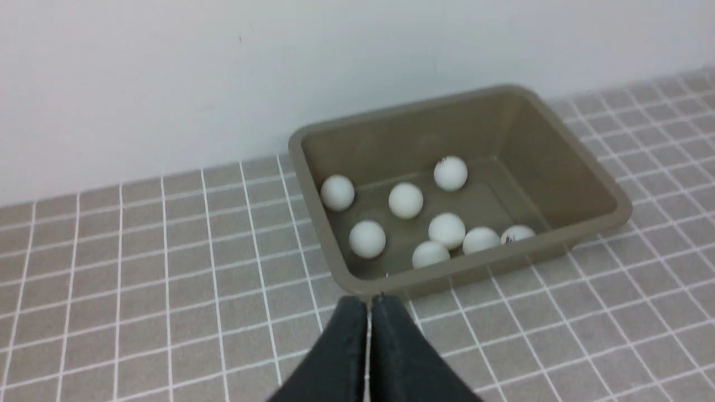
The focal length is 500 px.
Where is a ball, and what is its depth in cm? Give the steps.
Position in the image: (445, 230)
Endpoints: (432, 220), (463, 238)
Span in pixels = √((463 − 432)² + (238 − 220)²) = 36 px
Real span ≈ 3.8 cm
Distance from the camera = focal length × real span ÷ span in pixels = 500 × 3.8 ÷ 36 = 52.8 cm
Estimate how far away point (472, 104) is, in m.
0.599
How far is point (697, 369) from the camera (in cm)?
48.7
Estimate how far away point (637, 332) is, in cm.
51.0
